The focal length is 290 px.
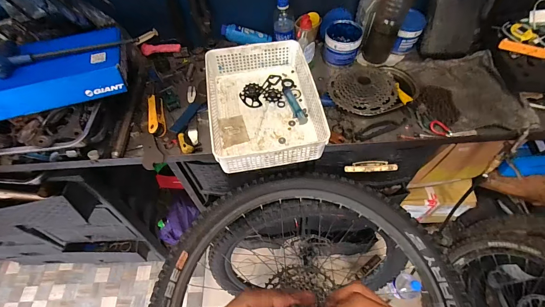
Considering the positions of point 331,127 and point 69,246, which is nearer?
point 331,127

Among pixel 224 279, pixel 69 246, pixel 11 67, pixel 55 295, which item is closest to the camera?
pixel 11 67

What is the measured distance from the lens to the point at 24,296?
1.326 m

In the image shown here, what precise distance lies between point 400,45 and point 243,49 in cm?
45.9

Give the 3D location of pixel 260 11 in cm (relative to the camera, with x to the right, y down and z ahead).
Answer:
(-3.4, -40.0, 80.6)

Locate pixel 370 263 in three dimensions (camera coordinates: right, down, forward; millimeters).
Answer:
(457, 510, 1329)

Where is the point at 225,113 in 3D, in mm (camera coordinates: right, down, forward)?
(-118, -99, 717)

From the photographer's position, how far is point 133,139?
733 millimetres

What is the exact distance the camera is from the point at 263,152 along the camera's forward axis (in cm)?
58.5

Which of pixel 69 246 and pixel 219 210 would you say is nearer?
pixel 219 210

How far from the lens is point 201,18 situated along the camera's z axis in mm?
825

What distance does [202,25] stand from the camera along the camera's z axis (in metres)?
0.840

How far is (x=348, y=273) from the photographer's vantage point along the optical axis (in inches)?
50.91

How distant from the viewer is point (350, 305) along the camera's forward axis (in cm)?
25.9

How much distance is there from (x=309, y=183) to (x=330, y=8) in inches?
20.04

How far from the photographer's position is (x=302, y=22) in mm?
731

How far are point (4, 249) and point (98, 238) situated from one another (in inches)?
23.12

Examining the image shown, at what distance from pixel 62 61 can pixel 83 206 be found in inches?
17.83

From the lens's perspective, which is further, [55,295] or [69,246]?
[55,295]

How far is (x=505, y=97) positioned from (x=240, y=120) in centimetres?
69.0

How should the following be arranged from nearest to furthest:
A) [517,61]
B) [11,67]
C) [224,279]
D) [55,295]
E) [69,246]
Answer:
1. [11,67]
2. [517,61]
3. [224,279]
4. [69,246]
5. [55,295]

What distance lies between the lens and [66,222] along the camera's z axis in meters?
1.007

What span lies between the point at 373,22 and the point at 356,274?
1046 mm
